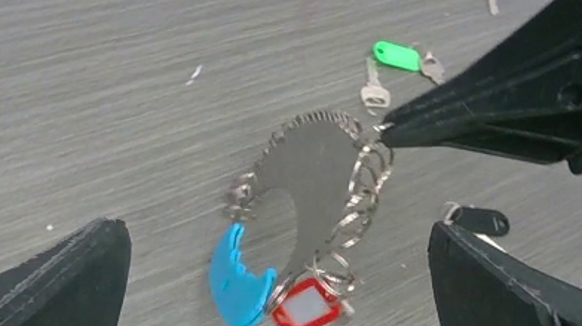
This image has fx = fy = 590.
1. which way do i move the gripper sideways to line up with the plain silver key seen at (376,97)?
right
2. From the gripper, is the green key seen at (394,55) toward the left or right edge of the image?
right
